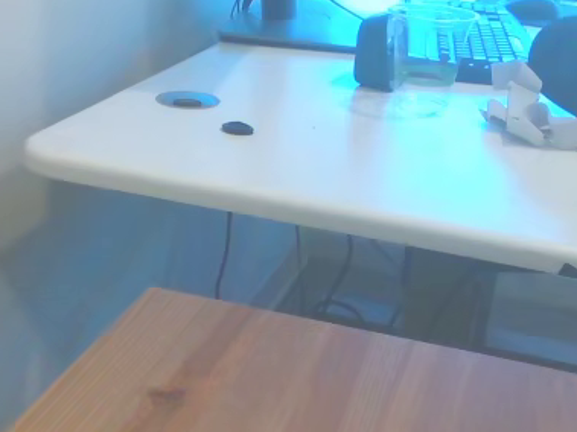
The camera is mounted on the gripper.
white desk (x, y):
x=321, y=177
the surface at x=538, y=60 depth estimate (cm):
110.0
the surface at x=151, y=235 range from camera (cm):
137.8
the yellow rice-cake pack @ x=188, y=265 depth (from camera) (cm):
Yellow rice-cake pack not found
